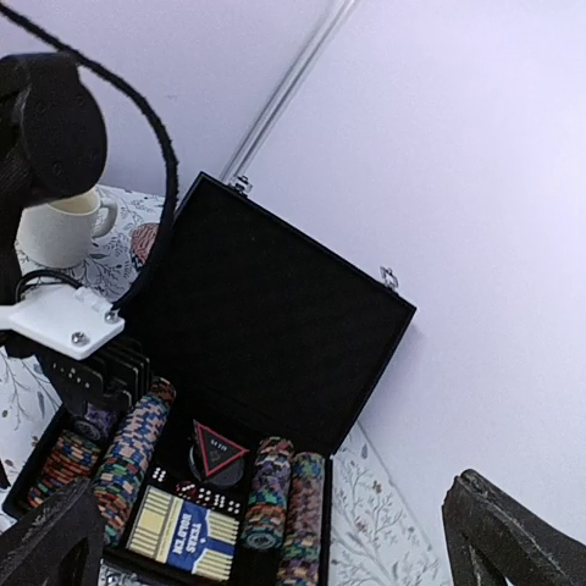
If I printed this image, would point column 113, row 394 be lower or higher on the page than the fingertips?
Higher.
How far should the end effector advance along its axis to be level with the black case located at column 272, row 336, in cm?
Roughly 33.1 cm.
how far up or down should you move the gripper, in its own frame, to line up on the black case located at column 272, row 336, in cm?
Down 15.5 cm.
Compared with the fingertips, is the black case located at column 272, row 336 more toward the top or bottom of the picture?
Top.
